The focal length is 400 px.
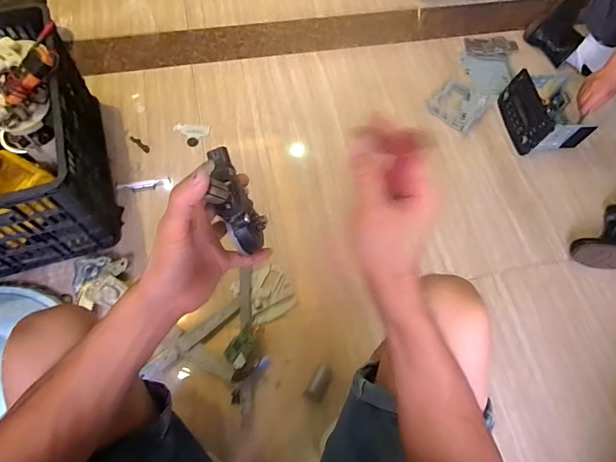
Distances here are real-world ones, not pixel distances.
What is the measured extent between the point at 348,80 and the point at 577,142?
2.134ft

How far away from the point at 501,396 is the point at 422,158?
0.759 metres

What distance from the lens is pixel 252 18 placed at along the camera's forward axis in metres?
1.311

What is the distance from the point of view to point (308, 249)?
0.953m

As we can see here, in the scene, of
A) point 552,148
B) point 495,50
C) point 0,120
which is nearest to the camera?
point 0,120

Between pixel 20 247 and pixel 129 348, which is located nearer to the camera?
pixel 129 348

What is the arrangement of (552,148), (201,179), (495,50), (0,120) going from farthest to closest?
(495,50) → (552,148) → (0,120) → (201,179)

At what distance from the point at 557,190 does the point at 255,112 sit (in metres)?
0.849

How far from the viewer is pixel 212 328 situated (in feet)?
2.811

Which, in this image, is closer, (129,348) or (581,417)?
(129,348)

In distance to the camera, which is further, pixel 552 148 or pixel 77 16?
pixel 77 16

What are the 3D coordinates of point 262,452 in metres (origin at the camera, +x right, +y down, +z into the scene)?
(-0.089, 0.429, 0.783)

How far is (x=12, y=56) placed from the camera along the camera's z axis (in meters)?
0.814

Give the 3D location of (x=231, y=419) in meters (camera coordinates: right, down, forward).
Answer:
(-0.150, 0.369, 0.790)

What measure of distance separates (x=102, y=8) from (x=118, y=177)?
0.677 metres

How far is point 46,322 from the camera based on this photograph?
44.1 centimetres

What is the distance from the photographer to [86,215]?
0.799 m

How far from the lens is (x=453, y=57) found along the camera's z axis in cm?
122.3

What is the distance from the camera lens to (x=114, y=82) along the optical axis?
1144 mm

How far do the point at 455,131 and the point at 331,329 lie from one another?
66.3cm

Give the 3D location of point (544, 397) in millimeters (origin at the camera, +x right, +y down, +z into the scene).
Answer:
(492, 347, 842)

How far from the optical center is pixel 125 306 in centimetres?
35.8

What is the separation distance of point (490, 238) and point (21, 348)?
963mm
